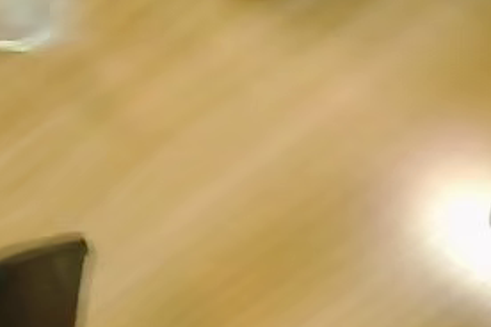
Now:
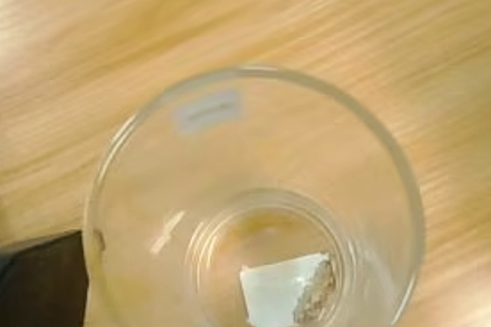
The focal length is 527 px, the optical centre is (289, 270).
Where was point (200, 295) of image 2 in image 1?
out of view
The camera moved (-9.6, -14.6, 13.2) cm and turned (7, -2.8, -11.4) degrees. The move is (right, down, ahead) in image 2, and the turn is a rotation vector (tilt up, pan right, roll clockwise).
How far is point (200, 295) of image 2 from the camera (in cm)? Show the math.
Same point in image 1: out of view, so can't triangulate
Estimated depth ≈ 19.1 cm
